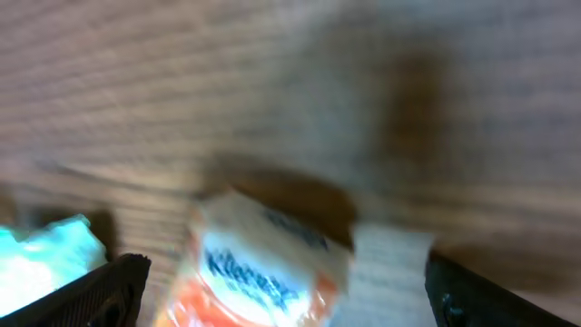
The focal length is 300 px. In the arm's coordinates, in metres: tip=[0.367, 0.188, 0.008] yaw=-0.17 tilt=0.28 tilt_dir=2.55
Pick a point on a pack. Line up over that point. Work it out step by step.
Pack: at (264, 273)
Going straight down, the gripper lands at: (287, 270)
Offset right in the picture ≈ -0.003 m
Offset up in the picture ≈ 0.006 m
Picture right, in the arm's axes = (cos(yaw), sin(yaw)) = (cos(-0.17), sin(-0.17)) = (0.986, -0.169)
Picture up, in the arm's axes = (-sin(yaw), cos(yaw)) = (0.169, 0.986)
Move = offset right × picture right + offset up × picture up = -0.003 × (0.986, -0.169) + 0.006 × (0.169, 0.986) = (-0.002, 0.006) m
Target = tip + move = (0.367, 0.188) + (-0.002, 0.006) = (0.365, 0.194) m
Length of the move = √((-0.002)² + 0.006²) = 0.006 m
Lined up before moving (within 0.02 m)? 0.006 < 0.02, so yes
